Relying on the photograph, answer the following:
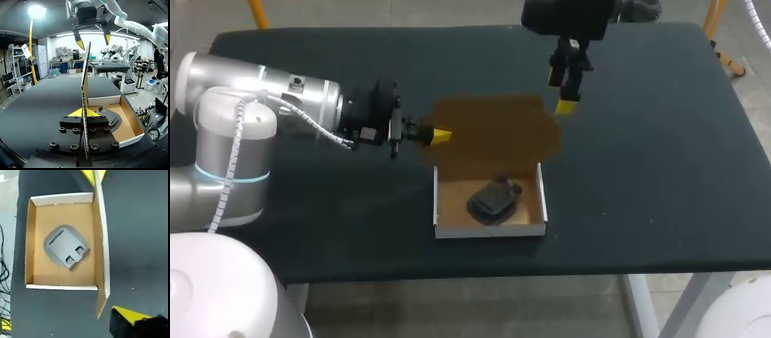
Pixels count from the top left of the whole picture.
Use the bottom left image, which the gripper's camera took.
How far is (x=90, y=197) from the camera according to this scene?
0.340 metres

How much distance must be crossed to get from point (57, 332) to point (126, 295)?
0.174 meters

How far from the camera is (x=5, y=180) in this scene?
4.091 ft

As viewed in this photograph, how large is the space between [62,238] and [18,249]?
115mm

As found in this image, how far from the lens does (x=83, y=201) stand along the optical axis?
14.03 inches

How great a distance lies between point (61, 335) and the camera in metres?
0.327

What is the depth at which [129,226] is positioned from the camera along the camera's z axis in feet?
1.170

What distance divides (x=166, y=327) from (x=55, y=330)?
12.14 inches

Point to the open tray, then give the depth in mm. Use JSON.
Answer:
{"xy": [28, 243], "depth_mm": 326}

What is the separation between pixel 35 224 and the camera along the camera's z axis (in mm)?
358

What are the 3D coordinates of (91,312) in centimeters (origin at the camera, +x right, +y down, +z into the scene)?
(2.0, 12.7, 33.3)

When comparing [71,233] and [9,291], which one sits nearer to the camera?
[71,233]

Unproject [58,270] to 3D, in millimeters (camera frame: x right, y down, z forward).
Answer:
(-54, 37, 346)

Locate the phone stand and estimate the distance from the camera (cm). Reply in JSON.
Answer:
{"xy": [67, 247], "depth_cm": 33.1}

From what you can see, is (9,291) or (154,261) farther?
(9,291)

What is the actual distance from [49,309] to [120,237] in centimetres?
22.7

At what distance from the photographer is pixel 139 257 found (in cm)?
34.7

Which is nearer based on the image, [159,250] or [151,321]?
[151,321]

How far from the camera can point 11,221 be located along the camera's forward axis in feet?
3.474
